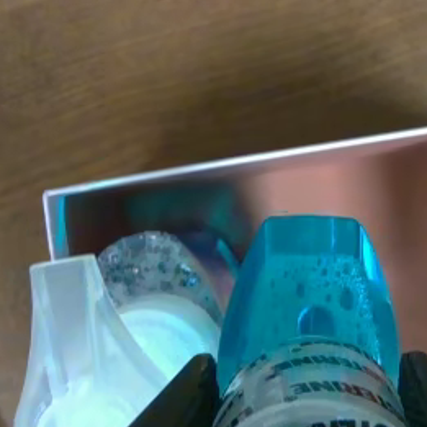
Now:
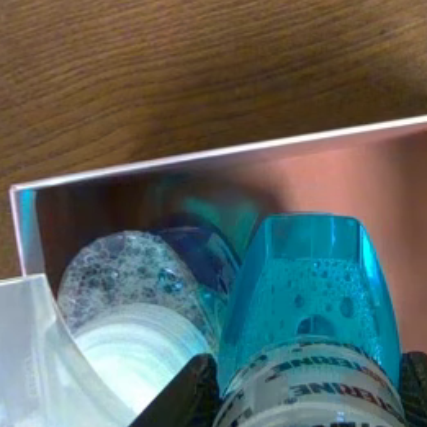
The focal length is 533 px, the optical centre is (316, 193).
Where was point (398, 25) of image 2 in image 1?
[388, 51]
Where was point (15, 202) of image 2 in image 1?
[47, 205]
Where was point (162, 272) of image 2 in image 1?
[178, 268]
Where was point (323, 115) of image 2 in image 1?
[319, 132]
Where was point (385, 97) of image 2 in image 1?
[376, 116]
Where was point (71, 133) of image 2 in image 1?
[87, 148]
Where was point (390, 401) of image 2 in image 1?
on the gripper
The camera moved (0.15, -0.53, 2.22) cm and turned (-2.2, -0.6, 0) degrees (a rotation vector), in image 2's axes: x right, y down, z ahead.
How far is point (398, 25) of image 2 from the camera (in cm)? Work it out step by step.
In image 1: (388, 51)
Lens distortion: small
Corrected for the turn = (388, 51) rotated by (2.2, 0.6, 0) degrees = (395, 29)
Shift in y = 29 - 25 = 4 px, too small to triangulate
Depth by eye ≈ 25.9 cm
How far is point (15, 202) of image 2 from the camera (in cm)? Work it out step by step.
In image 1: (47, 205)
Lens distortion: small
Corrected for the turn = (47, 205) rotated by (2.2, 0.6, 0) degrees = (54, 185)
Shift in x = 54 - 15 = 39 px
Pixels from centre = 54 - 316 = -262 px
Depth = (focal length * move right - pixels from centre * move ahead) / shift = (533 * 0.15 - (-262) * 2.22) / 39 = (79.95 - (-581.64)) / 39 = 661.59 / 39 = 17.0 cm
